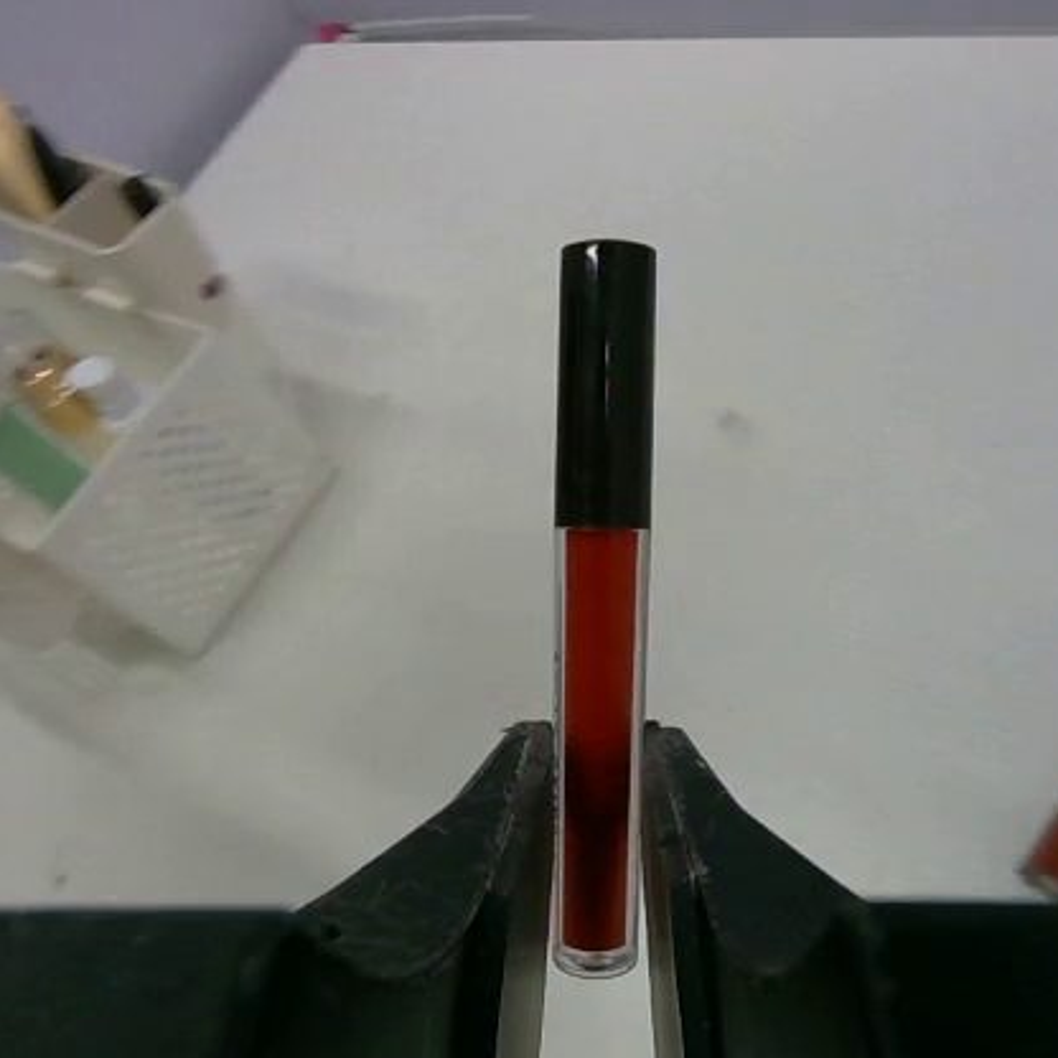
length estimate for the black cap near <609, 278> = 1.5 in
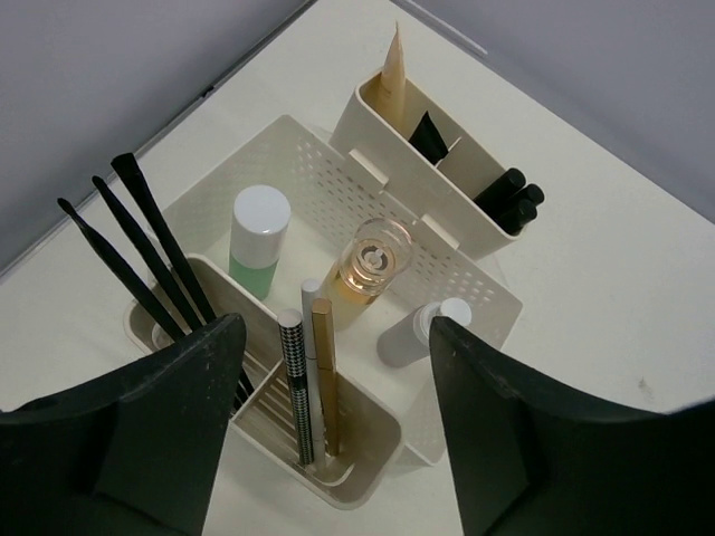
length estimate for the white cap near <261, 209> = 1.8 in
